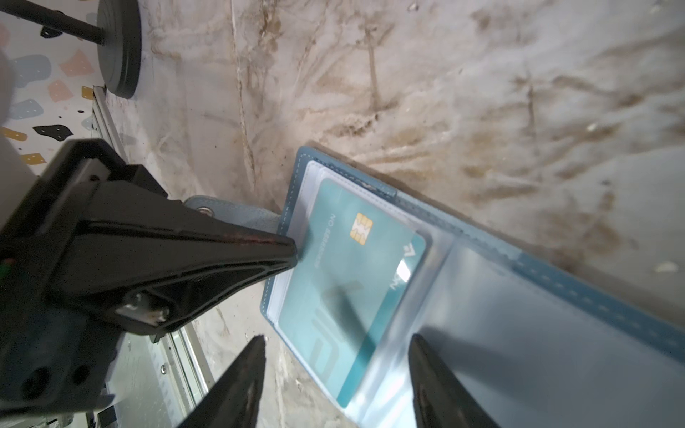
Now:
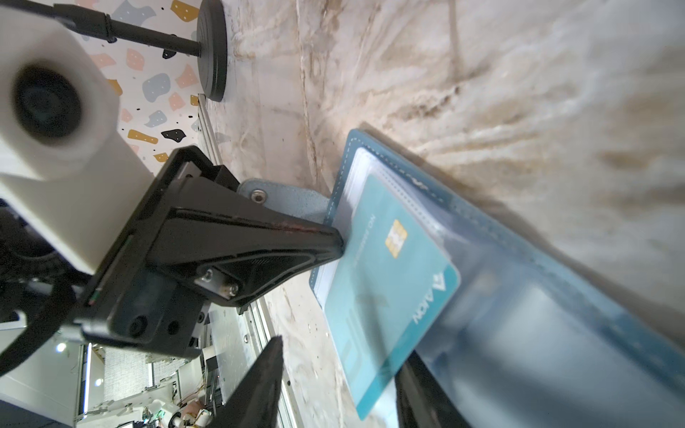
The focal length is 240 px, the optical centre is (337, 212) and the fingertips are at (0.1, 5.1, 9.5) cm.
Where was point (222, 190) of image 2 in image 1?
[155, 197]
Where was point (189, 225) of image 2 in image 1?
[111, 242]
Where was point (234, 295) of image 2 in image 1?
[164, 320]
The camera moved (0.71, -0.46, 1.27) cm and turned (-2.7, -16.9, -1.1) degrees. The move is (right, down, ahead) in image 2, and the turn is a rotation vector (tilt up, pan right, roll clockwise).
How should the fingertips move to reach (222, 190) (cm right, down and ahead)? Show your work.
Match in image 1: (155, 197)
Lens distortion: small
Corrected for the turn = (155, 197) rotated by (2.7, 16.9, 1.1) degrees = (248, 186)
Disparity in x = 248 - 222 = 26 px
Pixels from centre = 248 - 337 = -89 px
Depth = (focal length * move right - pixels from centre * move ahead) / disparity = (240 * 0.71 - (-89) * 1.27) / 26 = (170.4 - (-113.03)) / 26 = 283.43 / 26 = 10.9 cm
Right of the camera = (x - centre x) * depth / focal length = (222 - 337) * 10.9 / 240 = -5.2 cm
Down from the camera = (y - centre y) * depth / focal length = (190 - 212) * 10.9 / 240 = -1.0 cm
From the fingertips = (right, down, depth) - fingertips = (-5.2, -1.0, 10.9) - (0.1, 5.1, 9.5) = (-5.3, -6.1, 1.4) cm
Is that point where the fingertips would close? no
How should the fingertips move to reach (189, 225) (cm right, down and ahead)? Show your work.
Match in image 1: (111, 242)
Lens distortion: small
Corrected for the turn = (111, 242) rotated by (2.7, 16.9, 1.1) degrees = (218, 223)
Disparity in x = 218 - 189 = 29 px
Pixels from centre = 218 - 337 = -119 px
Depth = (focal length * move right - pixels from centre * move ahead) / disparity = (240 * 0.71 - (-119) * 1.27) / 29 = (170.4 - (-151.13)) / 29 = 321.53 / 29 = 11.1 cm
Right of the camera = (x - centre x) * depth / focal length = (189 - 337) * 11.1 / 240 = -6.8 cm
Down from the camera = (y - centre y) * depth / focal length = (225 - 212) * 11.1 / 240 = 0.6 cm
From the fingertips = (right, down, depth) - fingertips = (-6.8, 0.6, 11.1) - (0.1, 5.1, 9.5) = (-6.9, -4.5, 1.6) cm
Is that point where the fingertips would close? no
